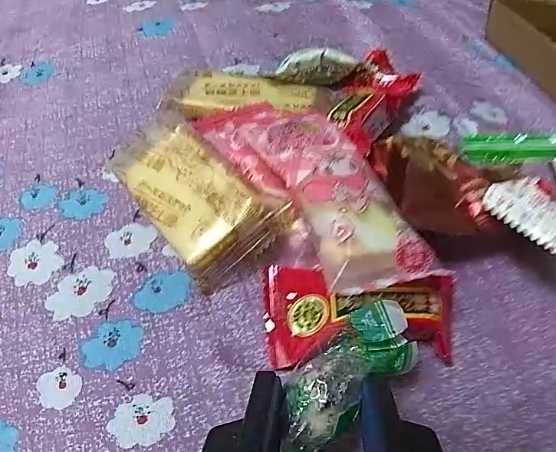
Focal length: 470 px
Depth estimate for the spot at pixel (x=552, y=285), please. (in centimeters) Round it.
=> approx. 17 cm
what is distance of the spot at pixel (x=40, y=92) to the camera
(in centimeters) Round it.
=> approx. 25 cm
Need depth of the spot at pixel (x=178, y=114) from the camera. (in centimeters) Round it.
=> approx. 23 cm
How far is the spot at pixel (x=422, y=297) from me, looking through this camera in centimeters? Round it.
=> approx. 14 cm
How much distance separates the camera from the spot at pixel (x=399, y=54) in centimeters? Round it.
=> approx. 29 cm
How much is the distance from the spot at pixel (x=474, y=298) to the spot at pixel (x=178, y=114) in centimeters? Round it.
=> approx. 16 cm
